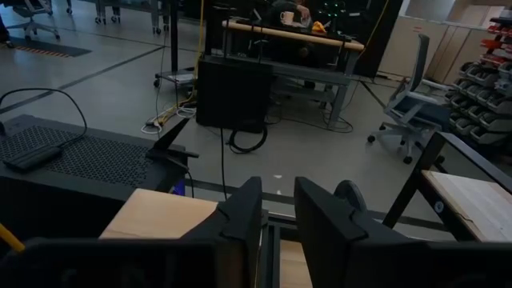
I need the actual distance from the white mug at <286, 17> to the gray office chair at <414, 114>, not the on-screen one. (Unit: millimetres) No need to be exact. 1511 mm
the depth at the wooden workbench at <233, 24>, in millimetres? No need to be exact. 2328 mm
